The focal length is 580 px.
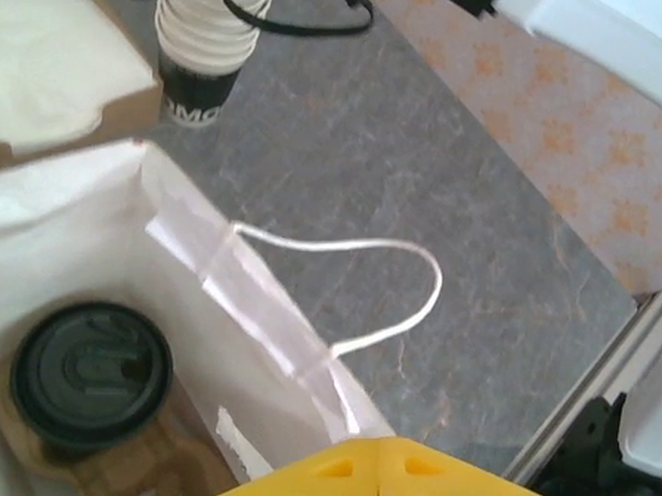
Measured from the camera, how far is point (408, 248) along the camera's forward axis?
0.64m

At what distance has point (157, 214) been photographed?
304mm

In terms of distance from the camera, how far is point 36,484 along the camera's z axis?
16.02 inches

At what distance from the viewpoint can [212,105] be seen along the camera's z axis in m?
0.58

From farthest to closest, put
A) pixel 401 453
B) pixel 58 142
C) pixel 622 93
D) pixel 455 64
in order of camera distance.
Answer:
pixel 455 64, pixel 622 93, pixel 58 142, pixel 401 453

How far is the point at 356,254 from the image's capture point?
23.99 inches

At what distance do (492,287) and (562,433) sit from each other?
172 millimetres

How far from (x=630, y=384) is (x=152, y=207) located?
0.59m

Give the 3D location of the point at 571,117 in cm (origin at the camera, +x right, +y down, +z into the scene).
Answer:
(31.2, -17.0, 73.4)

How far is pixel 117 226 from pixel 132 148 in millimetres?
67

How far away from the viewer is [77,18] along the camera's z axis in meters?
0.57

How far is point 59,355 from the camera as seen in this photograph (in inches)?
13.40

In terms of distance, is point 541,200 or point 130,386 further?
point 541,200

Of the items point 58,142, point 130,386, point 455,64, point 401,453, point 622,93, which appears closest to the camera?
point 401,453

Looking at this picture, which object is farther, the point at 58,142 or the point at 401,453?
the point at 58,142

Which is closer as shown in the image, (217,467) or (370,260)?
(217,467)

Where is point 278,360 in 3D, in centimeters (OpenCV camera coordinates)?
(-2.7, 5.8, 30.2)

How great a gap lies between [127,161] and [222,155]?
0.33 metres

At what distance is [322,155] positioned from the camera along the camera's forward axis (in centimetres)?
65.4

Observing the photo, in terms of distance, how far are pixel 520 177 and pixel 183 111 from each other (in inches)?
16.97

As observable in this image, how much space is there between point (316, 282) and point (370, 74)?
310 millimetres

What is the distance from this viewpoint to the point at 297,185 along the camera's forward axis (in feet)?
2.05

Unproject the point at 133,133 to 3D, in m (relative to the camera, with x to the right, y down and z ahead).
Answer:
(-0.194, -0.113, 0.586)
